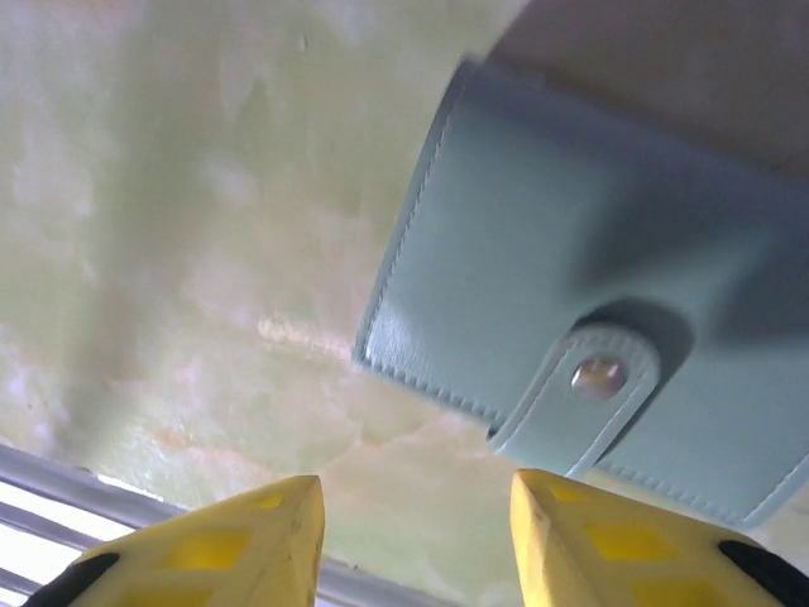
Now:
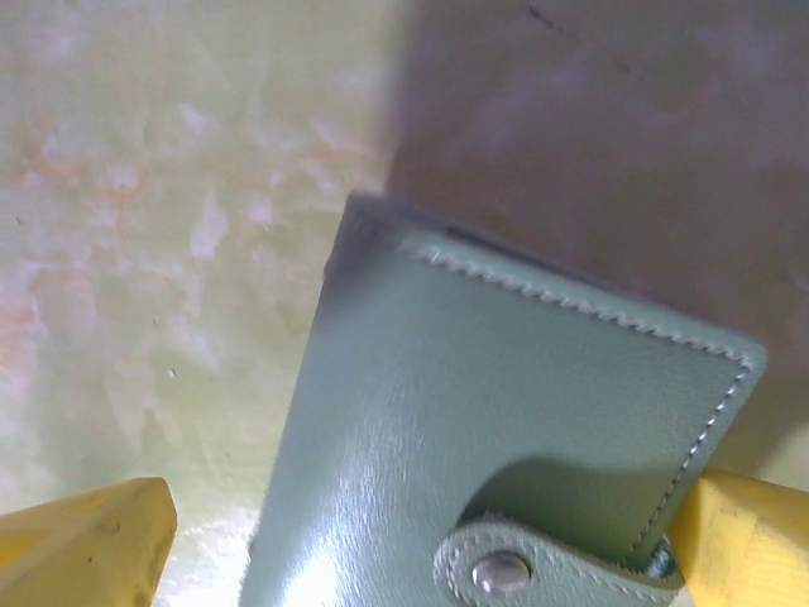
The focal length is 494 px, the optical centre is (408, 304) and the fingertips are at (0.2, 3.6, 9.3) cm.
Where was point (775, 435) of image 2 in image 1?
out of view
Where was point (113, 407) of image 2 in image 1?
[219, 72]
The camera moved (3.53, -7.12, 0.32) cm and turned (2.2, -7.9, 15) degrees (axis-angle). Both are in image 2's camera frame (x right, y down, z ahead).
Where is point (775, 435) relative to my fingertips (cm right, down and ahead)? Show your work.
In image 1: out of view, so can't triangulate
Depth by eye: about 9.3 cm
Right of the camera = (x - centre x) * depth / focal length = (775 - 408) * 9.3 / 494 = 6.9 cm
Down from the camera = (y - centre y) * depth / focal length = (435 - 304) * 9.3 / 494 = 2.5 cm
Offset = (right, down, depth) - fingertips = (6.9, 2.5, 9.3) - (0.2, 3.6, 9.3) = (6.7, -1.1, 0.0) cm
Would the fingertips close on that exact spot? no
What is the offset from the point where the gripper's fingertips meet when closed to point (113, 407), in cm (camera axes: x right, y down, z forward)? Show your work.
In image 1: (219, 72)
Lens distortion: small
Without the rotation = (219, 72) rotated by (-2.2, 7.9, -15) degrees = (248, 149)
Parallax in y = 149 - 407 = -258 px
Pixels from centre = 149 - 304 = -155 px
Depth = (focal length * move down - pixels from centre * move ahead) / parallax = (494 * (-7.12) - (-155) * 0.32) / (-258) = (-3517.28 - (-49.6)) / (-258) = -3467.68 / (-258) = 13.4 cm
Right of the camera = (x - centre x) * depth / focal length = (113 - 408) * 13.4 / 494 = -8.0 cm
Down from the camera = (y - centre y) * depth / focal length = (407 - 304) * 13.4 / 494 = 2.8 cm
Offset = (right, down, depth) - fingertips = (-8.0, 2.8, 13.4) - (0.2, 3.6, 9.3) = (-8.2, -0.8, 4.1) cm
Would the fingertips close on that exact spot? no
